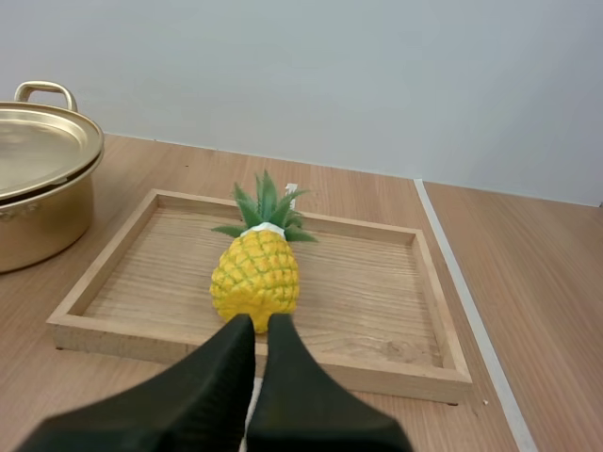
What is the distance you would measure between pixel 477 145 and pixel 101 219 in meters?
0.435

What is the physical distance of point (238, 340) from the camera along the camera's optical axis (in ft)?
0.302

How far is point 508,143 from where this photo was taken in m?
0.454

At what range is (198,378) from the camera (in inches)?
2.79

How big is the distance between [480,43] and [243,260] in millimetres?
358

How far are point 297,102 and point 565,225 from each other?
0.362m

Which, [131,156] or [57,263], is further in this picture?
[131,156]

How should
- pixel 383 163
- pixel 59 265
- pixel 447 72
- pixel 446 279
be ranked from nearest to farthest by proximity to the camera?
pixel 59 265, pixel 446 279, pixel 447 72, pixel 383 163

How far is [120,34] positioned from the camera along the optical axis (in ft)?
1.328

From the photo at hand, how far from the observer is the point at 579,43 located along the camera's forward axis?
0.386 m

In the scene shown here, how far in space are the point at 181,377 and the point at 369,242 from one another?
0.956ft

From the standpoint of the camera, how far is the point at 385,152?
1.538 feet

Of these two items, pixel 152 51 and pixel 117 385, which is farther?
pixel 152 51

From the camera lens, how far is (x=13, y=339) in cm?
23.1

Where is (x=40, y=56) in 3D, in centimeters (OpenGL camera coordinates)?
(-30.9, 20.3, -42.5)

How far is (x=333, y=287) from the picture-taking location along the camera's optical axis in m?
0.295

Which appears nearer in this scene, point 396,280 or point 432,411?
point 432,411

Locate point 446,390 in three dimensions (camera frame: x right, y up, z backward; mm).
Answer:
(89, -101, -227)

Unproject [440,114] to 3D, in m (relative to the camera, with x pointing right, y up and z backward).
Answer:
(0.164, 0.139, -0.437)

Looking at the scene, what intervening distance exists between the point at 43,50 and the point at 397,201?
0.449 metres

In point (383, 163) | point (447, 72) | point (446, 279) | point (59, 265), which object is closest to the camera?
point (59, 265)

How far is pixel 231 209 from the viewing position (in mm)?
344

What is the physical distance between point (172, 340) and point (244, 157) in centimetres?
29.9
